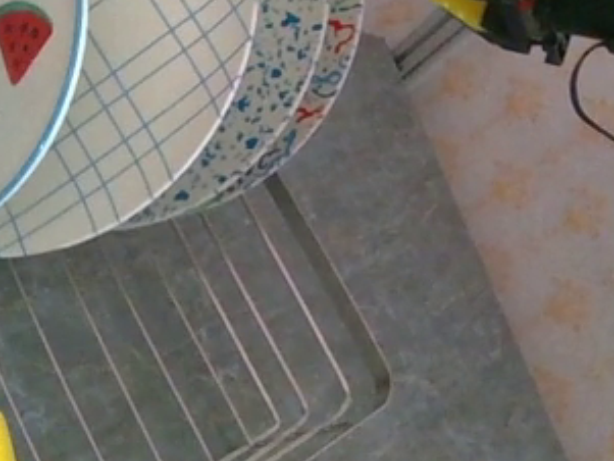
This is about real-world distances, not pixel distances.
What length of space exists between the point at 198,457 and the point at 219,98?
23.3cm

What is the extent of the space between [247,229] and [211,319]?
9.1 cm

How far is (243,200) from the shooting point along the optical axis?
627 millimetres

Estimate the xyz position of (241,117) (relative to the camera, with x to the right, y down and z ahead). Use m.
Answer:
(-0.034, -0.059, 0.417)

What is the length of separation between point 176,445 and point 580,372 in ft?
1.537

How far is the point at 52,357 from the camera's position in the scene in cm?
46.6

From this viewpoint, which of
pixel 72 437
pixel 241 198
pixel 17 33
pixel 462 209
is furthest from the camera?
pixel 462 209

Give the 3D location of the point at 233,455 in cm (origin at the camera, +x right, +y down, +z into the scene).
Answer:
(-4.4, 13.8, 51.2)

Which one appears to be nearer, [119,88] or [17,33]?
[17,33]

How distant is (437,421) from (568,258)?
0.260m

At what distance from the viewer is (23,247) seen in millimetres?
391

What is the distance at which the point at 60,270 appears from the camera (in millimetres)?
496

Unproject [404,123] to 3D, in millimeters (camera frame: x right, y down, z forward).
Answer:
(105, -115, 847)

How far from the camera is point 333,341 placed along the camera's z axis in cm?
61.9

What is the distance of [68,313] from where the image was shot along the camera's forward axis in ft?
1.594

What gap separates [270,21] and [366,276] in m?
0.311

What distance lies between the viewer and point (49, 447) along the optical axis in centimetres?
44.2

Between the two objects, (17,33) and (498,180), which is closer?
(17,33)

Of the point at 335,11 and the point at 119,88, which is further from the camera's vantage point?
the point at 335,11

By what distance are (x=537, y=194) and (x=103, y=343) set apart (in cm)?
51.5

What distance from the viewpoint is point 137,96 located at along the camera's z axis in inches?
15.29

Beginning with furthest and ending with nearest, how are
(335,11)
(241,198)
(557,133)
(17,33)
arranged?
(557,133), (241,198), (335,11), (17,33)

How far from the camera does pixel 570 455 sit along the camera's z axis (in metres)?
0.808
